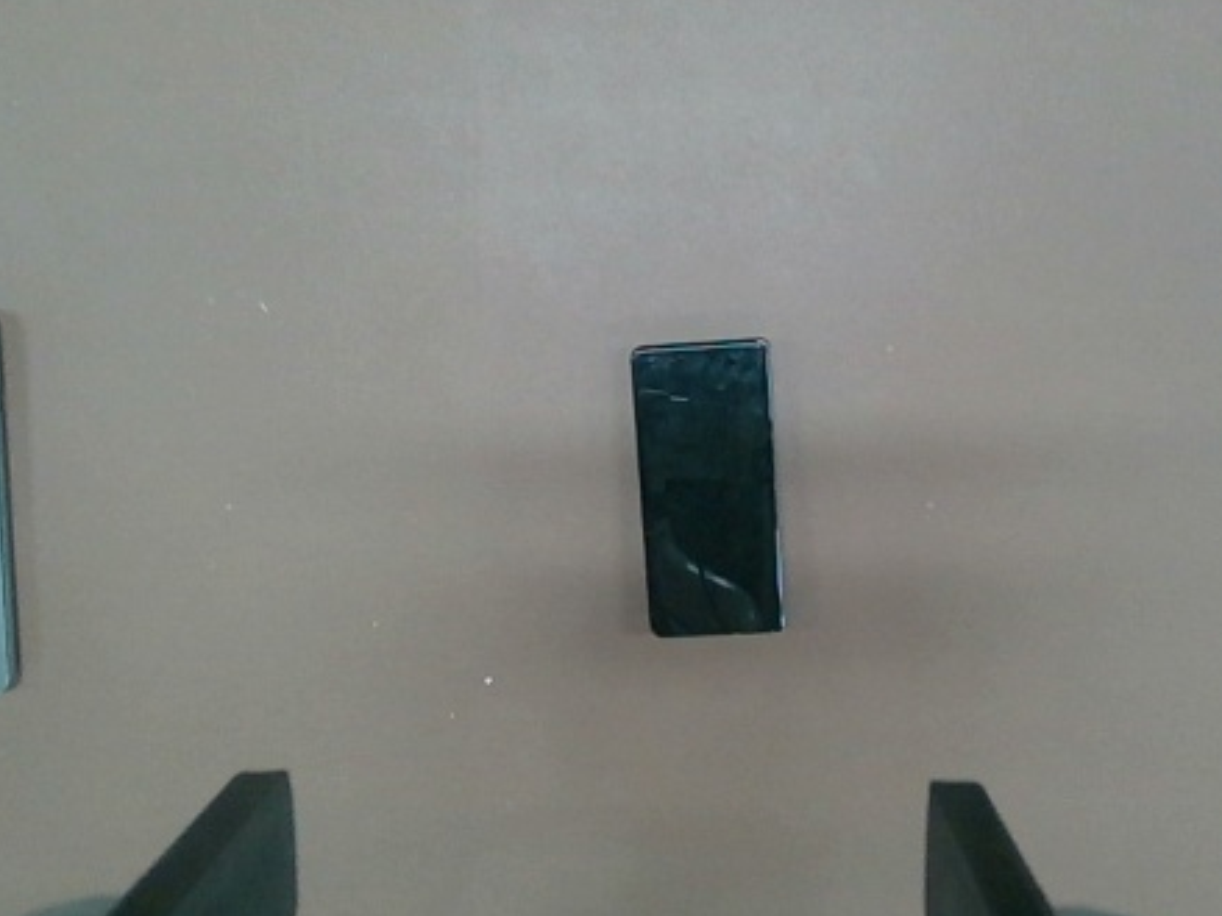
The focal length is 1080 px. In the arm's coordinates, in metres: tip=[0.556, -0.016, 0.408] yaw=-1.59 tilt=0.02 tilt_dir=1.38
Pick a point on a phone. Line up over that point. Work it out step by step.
Phone: pixel (713, 549)
Spot straight below the gripper: (678, 441)
Offset right in the image ≈ 0.019 m
Offset up in the image ≈ -0.058 m
Image right, in the arm's axes = (cos(yaw), sin(yaw)) = (cos(-1.59), sin(-1.59)) = (-0.019, -1.000)
Image up, in the arm's axes = (-sin(yaw), cos(yaw)) = (1.000, -0.019)
Move = offset right × image right + offset up × image up = 0.019 × (-0.019, -1.000) + (-0.058) × (1.000, -0.019) = (-0.058, -0.018) m
Target = tip + move = (0.556, -0.016) + (-0.058, -0.018) = (0.498, -0.034) m
Distance to move = √((-0.058)² + (-0.018)²) = 0.061 m
Already lined up (within 0.02 m)? 0.061 ≥ 0.02, so no
